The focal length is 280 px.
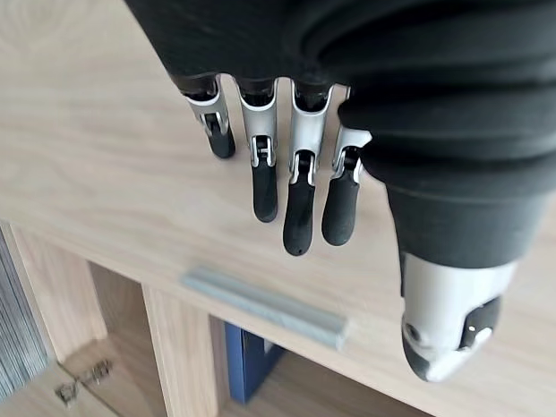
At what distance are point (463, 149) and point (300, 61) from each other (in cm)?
4.0

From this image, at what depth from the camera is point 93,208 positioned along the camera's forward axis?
0.31 m

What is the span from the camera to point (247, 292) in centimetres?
23.8

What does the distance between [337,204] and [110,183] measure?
236mm

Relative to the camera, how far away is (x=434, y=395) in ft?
0.61

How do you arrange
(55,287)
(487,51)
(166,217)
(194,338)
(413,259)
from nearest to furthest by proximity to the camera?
(487,51)
(413,259)
(166,217)
(194,338)
(55,287)

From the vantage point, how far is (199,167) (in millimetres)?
224

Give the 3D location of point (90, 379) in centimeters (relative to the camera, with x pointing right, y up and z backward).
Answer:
(-39.5, -36.4, -59.3)

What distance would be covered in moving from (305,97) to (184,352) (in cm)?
44.8

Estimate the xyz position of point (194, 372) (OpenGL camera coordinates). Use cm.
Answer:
(-13.7, -27.3, -46.1)

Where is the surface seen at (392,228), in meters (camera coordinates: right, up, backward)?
(0.068, -0.012, -0.165)

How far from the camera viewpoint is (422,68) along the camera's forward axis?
0.166 ft

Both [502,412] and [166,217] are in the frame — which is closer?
[502,412]

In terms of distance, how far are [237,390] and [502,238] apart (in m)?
0.60

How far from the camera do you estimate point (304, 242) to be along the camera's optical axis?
15.8 cm

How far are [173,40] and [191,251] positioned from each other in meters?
0.21

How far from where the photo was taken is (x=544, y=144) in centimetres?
4.7

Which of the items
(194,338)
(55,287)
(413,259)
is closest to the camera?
(413,259)

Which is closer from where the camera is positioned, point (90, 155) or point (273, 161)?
point (273, 161)

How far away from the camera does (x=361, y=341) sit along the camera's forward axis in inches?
7.85

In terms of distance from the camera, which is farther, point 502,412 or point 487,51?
point 502,412

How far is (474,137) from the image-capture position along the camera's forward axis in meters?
0.05

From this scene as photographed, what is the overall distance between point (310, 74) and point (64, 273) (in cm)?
78.7
